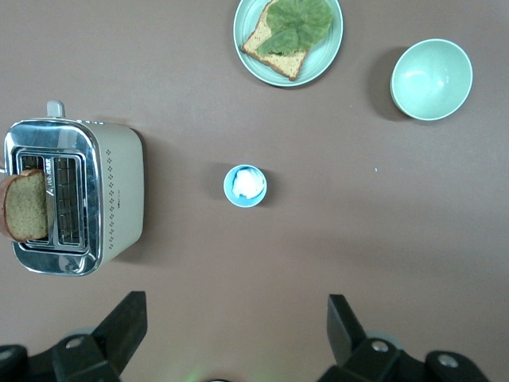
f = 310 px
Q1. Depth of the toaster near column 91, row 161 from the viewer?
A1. around 0.464 metres

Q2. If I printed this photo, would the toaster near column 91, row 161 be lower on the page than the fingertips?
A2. nope

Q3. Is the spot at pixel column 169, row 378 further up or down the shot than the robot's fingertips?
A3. down

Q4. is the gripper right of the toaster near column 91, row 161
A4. yep

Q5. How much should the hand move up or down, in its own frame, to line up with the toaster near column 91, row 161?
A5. up 0.086 metres

